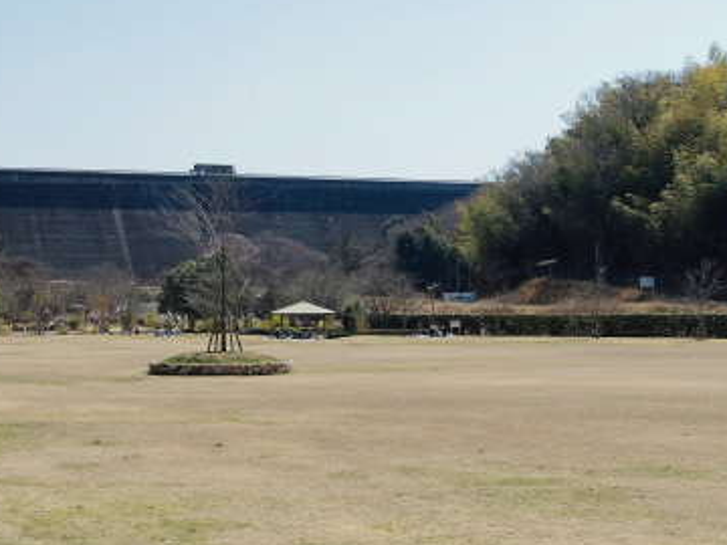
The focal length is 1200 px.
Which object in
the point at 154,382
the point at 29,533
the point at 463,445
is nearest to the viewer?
the point at 29,533

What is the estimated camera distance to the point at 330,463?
13540mm

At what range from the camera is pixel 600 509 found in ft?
35.0

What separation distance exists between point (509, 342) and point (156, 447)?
4831 centimetres

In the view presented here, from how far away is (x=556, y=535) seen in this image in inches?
370

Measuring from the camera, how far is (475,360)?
41.1 meters

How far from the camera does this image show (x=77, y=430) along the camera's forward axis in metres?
16.5

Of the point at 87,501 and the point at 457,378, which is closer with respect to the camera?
the point at 87,501

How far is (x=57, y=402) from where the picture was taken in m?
21.4

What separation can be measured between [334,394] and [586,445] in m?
9.53

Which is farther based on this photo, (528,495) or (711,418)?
(711,418)

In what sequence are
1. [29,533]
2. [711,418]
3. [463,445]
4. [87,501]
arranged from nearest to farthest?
[29,533] → [87,501] → [463,445] → [711,418]

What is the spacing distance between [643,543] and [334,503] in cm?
280

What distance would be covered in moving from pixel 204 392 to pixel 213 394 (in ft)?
2.17

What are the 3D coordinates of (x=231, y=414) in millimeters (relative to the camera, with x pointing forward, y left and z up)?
(19640, 2185, -2350)

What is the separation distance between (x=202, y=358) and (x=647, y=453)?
1925cm

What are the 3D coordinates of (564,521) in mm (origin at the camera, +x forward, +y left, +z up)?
(10030, -1600, -2027)

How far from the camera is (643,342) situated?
61443mm

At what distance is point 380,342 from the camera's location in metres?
63.3

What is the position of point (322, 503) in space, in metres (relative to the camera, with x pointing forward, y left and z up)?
(10.75, 0.38, -2.07)

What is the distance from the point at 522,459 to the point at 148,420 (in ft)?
21.5

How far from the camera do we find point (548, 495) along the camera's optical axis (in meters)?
11.4

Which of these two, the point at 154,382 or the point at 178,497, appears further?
the point at 154,382
